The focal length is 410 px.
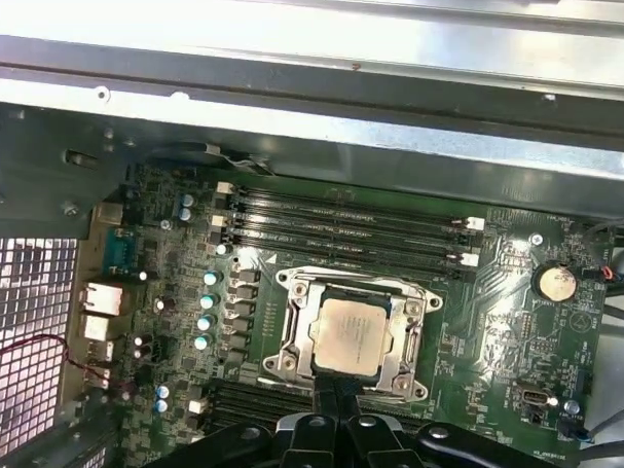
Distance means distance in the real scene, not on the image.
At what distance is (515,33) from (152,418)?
353 millimetres

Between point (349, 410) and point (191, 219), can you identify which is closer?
point (349, 410)

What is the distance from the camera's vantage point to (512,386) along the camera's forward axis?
9.62 inches

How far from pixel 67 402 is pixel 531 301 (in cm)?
28.9

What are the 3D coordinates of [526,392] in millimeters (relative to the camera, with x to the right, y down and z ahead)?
(125, 92, 234)

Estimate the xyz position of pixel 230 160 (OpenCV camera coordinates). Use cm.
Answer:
(-4.8, -4.3, 24.1)

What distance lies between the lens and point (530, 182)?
6.86 inches

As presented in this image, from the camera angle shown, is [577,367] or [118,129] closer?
[118,129]

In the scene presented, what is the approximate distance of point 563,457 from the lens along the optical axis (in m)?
0.240

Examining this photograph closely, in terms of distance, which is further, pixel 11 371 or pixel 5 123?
pixel 11 371

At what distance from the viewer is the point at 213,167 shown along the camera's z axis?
0.872ft

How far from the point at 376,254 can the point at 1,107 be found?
0.194 metres

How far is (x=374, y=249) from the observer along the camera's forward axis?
0.828 feet

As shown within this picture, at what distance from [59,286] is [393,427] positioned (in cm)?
20.1

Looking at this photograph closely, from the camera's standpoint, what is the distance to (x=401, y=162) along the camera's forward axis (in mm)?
179

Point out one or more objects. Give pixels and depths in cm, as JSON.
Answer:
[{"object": "black-framed square socket", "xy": [291, 326], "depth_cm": 25.6}, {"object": "green motherboard", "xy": [507, 326], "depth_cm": 24.5}]

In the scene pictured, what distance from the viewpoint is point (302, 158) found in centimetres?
21.4

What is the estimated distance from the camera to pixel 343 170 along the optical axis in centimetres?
22.2
